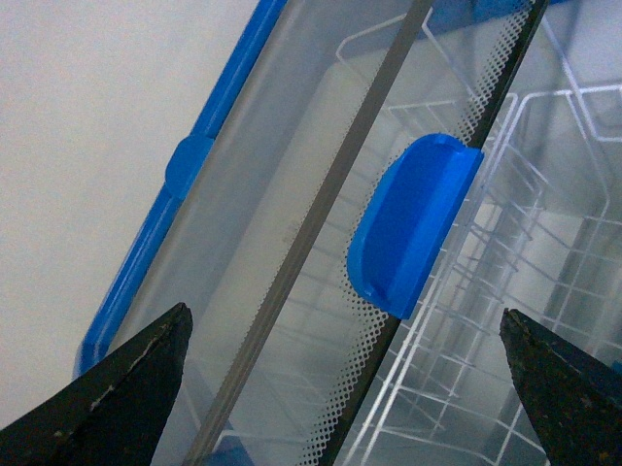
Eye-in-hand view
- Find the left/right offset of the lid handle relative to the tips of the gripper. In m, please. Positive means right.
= 0.036
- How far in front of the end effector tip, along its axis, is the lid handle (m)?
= 0.073
